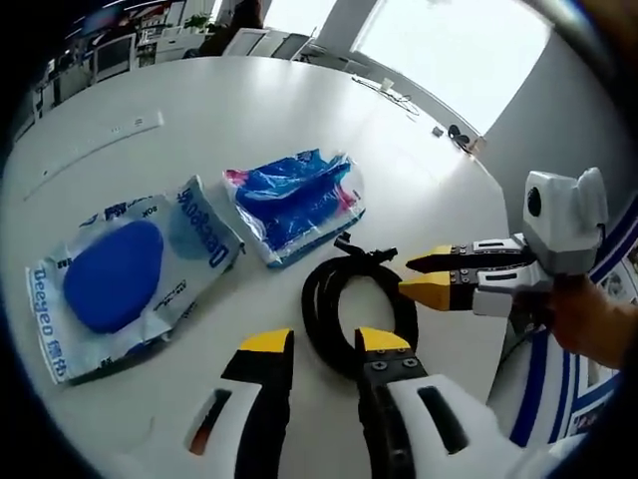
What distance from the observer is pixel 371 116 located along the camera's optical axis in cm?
51.5

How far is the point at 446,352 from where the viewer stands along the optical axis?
173 mm

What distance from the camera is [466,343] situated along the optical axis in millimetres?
188

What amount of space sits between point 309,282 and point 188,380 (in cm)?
11.9

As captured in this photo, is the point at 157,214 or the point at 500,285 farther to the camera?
the point at 157,214

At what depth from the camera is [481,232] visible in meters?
0.383

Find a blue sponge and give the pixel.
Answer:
(115, 274)

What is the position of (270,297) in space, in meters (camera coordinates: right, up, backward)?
(-0.040, -0.045, -0.148)

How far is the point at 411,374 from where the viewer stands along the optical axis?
64mm

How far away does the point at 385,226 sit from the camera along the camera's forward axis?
9.66 inches

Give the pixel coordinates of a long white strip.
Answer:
(95, 140)

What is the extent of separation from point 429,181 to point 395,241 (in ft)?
0.798

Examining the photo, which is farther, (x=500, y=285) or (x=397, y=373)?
(x=500, y=285)

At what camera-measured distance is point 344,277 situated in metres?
0.172

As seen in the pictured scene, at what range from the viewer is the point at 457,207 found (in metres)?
0.386

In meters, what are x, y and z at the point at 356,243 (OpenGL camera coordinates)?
(0.033, -0.006, -0.211)

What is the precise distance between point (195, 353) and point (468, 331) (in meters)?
0.287

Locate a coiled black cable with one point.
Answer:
(314, 309)

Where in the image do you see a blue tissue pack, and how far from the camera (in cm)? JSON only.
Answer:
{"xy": [294, 199], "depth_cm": 18.1}

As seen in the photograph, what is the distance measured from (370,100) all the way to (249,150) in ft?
2.162

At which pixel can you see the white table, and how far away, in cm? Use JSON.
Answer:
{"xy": [249, 110], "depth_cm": 29.7}
